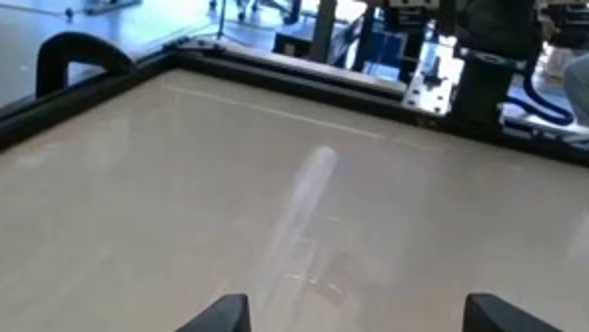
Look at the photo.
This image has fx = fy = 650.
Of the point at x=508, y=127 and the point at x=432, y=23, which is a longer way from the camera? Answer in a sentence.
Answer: The point at x=508, y=127 is the more distant one.
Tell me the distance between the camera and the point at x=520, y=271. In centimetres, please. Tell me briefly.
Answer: 46.5 cm, roughly.
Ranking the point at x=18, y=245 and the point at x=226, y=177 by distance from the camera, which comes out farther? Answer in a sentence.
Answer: The point at x=226, y=177 is further away.
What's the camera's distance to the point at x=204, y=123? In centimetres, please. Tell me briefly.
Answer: Looks like 63.7 cm.
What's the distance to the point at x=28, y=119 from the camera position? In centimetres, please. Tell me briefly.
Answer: About 53.7 cm from the camera.
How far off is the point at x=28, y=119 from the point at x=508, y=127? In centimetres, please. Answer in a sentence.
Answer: I get 50.5 cm.
